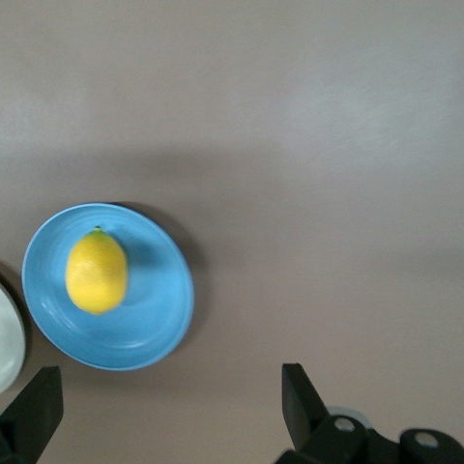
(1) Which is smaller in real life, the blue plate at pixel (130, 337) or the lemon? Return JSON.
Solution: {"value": "lemon"}
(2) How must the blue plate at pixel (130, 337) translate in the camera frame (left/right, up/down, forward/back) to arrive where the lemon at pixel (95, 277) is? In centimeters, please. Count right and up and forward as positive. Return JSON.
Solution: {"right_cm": -2.0, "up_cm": 7.9, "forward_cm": -7.3}
